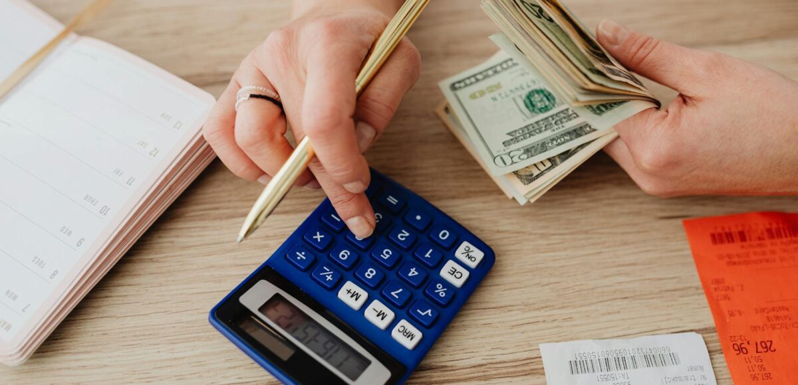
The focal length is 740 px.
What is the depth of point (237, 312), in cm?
30.4
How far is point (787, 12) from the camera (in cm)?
41.5
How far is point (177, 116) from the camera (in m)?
0.346
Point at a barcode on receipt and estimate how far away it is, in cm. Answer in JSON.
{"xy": [623, 362], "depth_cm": 31.0}
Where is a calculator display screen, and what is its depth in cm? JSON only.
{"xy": [314, 336], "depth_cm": 30.4}
